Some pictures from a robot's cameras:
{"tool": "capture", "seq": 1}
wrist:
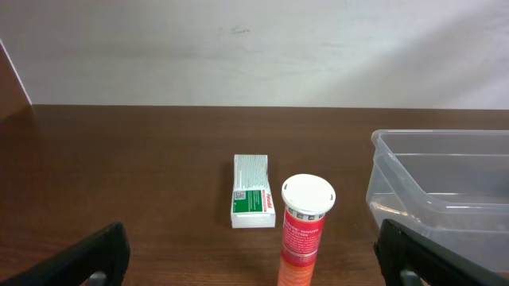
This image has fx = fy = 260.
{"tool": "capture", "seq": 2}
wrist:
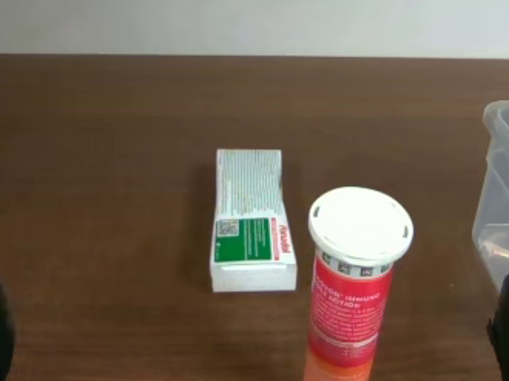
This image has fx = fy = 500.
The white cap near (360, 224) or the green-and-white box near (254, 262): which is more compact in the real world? The white cap
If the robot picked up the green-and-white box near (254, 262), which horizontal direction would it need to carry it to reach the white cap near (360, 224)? Right
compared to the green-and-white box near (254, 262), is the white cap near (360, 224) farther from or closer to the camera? Closer
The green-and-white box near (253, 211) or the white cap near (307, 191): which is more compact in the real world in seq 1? The white cap
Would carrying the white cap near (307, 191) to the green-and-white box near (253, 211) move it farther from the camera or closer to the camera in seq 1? Farther
